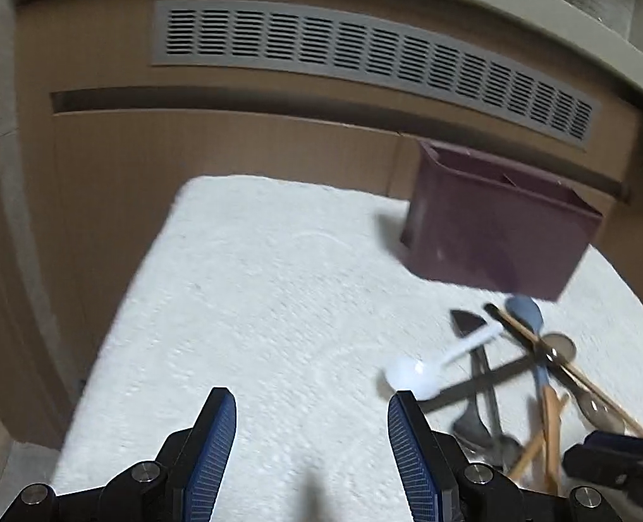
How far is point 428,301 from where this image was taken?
0.32m

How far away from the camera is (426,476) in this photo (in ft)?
0.25

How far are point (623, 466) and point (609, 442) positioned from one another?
4.6cm

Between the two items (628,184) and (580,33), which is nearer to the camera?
(580,33)

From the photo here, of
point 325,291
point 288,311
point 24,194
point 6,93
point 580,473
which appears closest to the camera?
point 580,473

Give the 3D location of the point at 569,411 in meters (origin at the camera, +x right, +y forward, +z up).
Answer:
(0.186, 0.229, -0.106)

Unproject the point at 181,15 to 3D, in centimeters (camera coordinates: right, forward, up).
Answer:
(-15.1, 34.9, 27.6)

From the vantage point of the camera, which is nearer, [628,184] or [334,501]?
[334,501]

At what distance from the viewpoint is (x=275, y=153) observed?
1.483 feet

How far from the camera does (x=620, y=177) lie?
0.48 metres

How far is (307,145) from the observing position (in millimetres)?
450

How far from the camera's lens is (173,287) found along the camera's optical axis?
0.27 m

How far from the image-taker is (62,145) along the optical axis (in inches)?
16.03

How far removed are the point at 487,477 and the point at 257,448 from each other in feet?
0.45

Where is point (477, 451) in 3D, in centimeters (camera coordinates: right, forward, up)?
(9.2, 19.2, -10.8)

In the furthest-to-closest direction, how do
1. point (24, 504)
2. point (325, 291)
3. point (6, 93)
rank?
point (6, 93) → point (325, 291) → point (24, 504)

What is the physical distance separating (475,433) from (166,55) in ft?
1.51

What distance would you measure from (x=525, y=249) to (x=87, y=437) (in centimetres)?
36.1

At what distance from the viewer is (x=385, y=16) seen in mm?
370

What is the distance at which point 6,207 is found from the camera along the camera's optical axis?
0.38 meters

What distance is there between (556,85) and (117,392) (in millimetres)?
574

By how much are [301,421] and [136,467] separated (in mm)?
137
